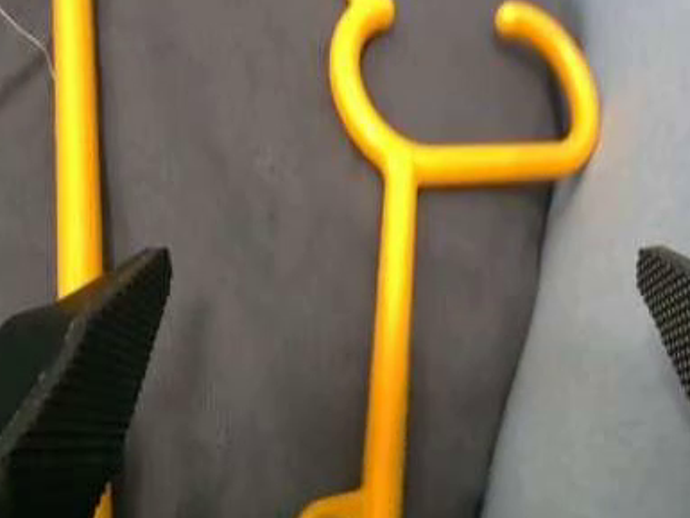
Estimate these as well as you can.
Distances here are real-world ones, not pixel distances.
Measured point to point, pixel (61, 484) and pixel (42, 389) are 1 centimetre apart.
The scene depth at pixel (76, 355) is 8 centimetres.
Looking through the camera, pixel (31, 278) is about 18 centimetres away.
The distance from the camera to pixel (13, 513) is 7 centimetres.
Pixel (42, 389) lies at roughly 8 centimetres from the camera.
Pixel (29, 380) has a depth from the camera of 8 centimetres.
